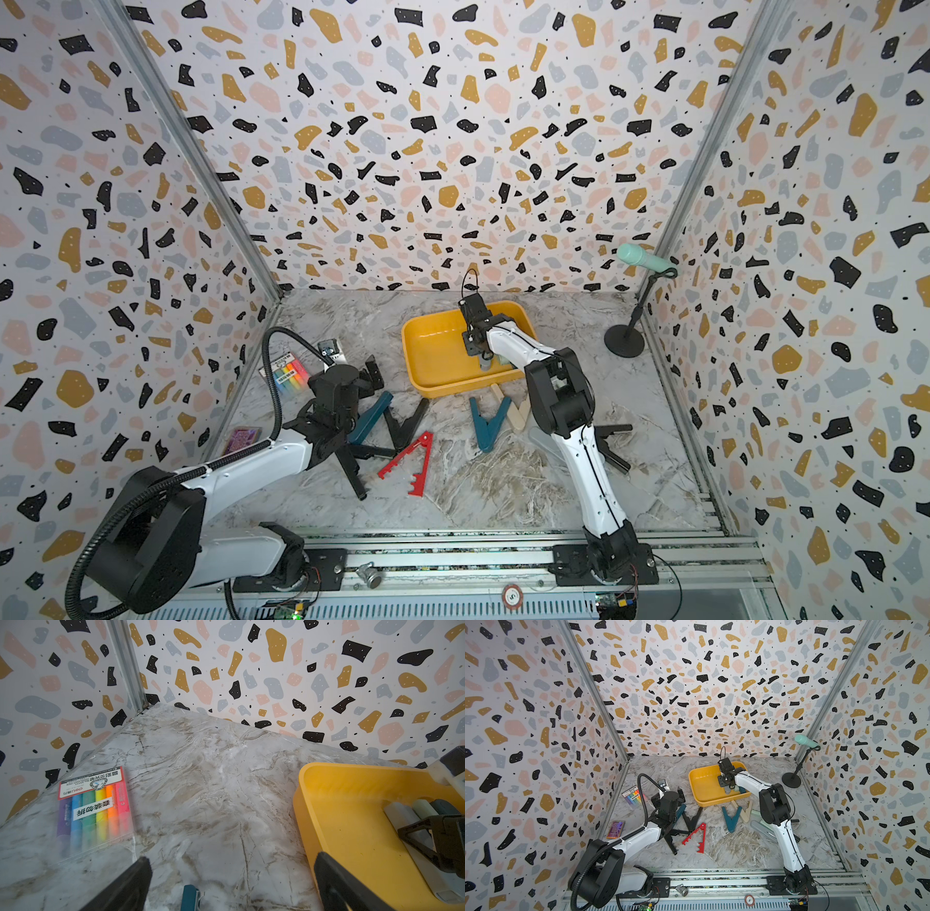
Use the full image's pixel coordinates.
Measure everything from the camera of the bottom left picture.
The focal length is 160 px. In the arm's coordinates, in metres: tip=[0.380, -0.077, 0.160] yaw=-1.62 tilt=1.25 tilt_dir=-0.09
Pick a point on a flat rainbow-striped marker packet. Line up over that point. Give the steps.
Flat rainbow-striped marker packet: at (93, 806)
Going straight down, the gripper lands at: (214, 905)
Error right in the image ≈ -0.190 m
Error up in the image ≈ 0.107 m
Image right, in the arm's axes = (cos(yaw), sin(yaw)) = (cos(-1.62), sin(-1.62)) = (-0.049, -0.999)
Image up, in the arm's axes = (-sin(yaw), cos(yaw)) = (0.999, -0.049)
Move = error right × image right + error up × image up = -0.190 × (-0.049, -0.999) + 0.107 × (0.999, -0.049) = (0.116, 0.185) m
Target = tip + move = (0.380, -0.077) + (0.116, 0.185) = (0.496, 0.108) m
Distance to move = √(0.116² + 0.185²) = 0.218 m
Lined up before moving (within 0.02 m)? 0.218 ≥ 0.02, so no
